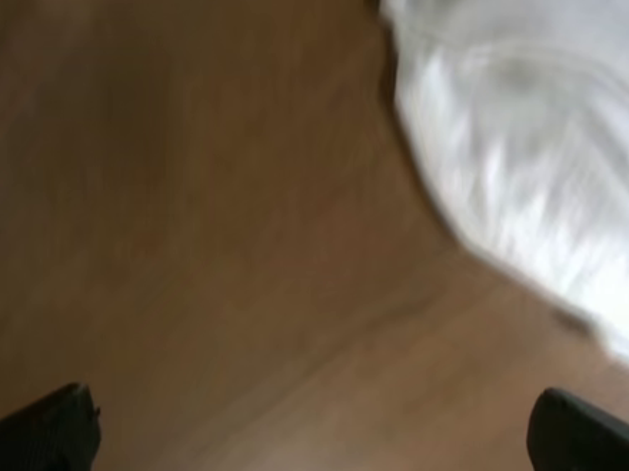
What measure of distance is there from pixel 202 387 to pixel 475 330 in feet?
0.63

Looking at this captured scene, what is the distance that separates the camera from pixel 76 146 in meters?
0.31

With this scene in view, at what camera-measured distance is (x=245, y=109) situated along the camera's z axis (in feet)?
0.94

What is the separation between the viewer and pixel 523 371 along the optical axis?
28.7cm

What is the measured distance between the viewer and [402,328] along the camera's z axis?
0.30 meters

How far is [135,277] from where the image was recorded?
0.32 m

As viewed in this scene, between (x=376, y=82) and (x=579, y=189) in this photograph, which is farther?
(x=376, y=82)

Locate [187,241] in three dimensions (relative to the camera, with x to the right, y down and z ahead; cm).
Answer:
(-8.5, 0.4, 31.1)

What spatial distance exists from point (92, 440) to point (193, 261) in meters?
0.22

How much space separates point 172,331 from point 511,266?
0.23 m

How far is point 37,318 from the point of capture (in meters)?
0.35

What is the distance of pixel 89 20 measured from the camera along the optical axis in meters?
0.29

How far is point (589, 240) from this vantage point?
0.756ft

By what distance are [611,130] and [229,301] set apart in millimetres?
238

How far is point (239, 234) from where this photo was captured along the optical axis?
0.30 meters

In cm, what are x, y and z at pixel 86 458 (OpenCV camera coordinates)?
(-4.6, 4.5, 9.2)

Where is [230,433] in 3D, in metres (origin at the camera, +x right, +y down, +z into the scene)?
(-0.061, 0.144, 0.335)

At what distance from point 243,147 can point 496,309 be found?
0.18 metres

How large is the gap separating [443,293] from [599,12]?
6.48 inches

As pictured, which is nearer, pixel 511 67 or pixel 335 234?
pixel 511 67

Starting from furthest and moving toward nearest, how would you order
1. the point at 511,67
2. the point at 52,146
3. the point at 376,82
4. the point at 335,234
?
the point at 52,146 > the point at 335,234 > the point at 376,82 > the point at 511,67

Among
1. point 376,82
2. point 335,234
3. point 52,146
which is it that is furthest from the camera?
point 52,146
